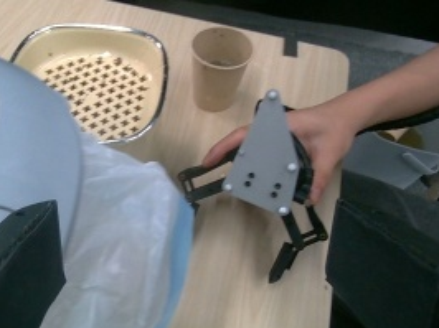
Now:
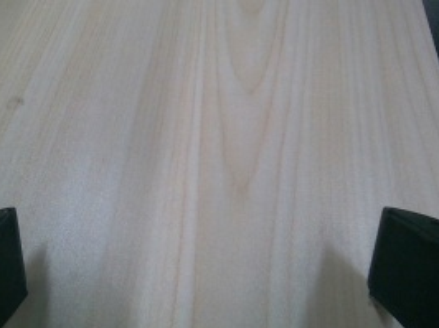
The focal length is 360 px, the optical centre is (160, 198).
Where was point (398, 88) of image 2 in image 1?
[315, 288]
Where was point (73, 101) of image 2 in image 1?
[199, 277]
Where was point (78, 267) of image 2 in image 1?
out of view
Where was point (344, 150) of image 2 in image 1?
[290, 311]
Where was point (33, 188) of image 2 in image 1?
[187, 310]
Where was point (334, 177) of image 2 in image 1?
[284, 321]
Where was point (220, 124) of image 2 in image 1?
[249, 295]
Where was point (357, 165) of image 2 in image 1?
[293, 318]
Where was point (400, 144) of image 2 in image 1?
[310, 312]
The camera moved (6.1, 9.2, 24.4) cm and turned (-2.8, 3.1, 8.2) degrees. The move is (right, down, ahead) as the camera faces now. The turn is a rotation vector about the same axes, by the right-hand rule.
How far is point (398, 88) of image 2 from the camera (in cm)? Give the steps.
Match in image 1: (315, 288)
Lens distortion: small
Corrected for the turn = (315, 288) rotated by (2.8, -3.1, -8.2) degrees = (301, 247)
Shift in y = 247 - 88 = 159 px
Pixels from centre = 247 - 198 = 49 px
Depth = (focal length × move down - pixels from centre × move ahead) / shift = (360 × 9.2 - 49 × 24.4) / 159 = (3312 - 1195.6) / 159 = 2116.4 / 159 = 13.3 cm
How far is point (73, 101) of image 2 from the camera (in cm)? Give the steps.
Match in image 1: (199, 277)
Lens distortion: small
Corrected for the turn = (199, 277) rotated by (2.8, -3.1, -8.2) degrees = (189, 254)
Shift in y = 254 - 101 = 153 px
Pixels from centre = 254 - 198 = 56 px
Depth = (focal length × move down - pixels from centre × move ahead) / shift = (360 × 9.2 - 56 × 24.4) / 153 = (3312 - 1366.4) / 153 = 1945.6 / 153 = 12.7 cm
